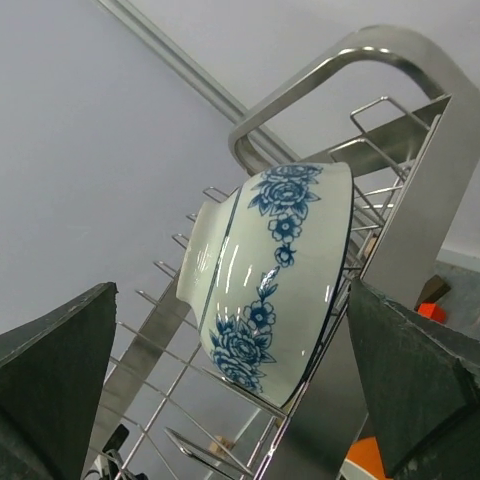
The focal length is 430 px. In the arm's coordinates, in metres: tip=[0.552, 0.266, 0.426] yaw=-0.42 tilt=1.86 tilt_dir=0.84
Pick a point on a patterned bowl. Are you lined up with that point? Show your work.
Patterned bowl: at (263, 264)
Going straight down, the gripper lands at: (246, 301)
Error right in the image ≈ 0.013 m
Error up in the image ≈ 0.006 m
Image right, in the arm's axes = (cos(yaw), sin(yaw)) = (cos(-0.42), sin(-0.42)) = (0.913, -0.408)
Image up, in the arm's axes = (-sin(yaw), cos(yaw)) = (0.408, 0.913)
Move = error right × image right + error up × image up = 0.013 × (0.913, -0.408) + 0.006 × (0.408, 0.913) = (0.014, 0.000) m
Target = tip + move = (0.552, 0.266) + (0.014, 0.000) = (0.566, 0.266) m
Length of the move = √(0.014² + 0.000²) = 0.014 m
Lined up (within 0.02 m)? 0.014 < 0.02, so yes
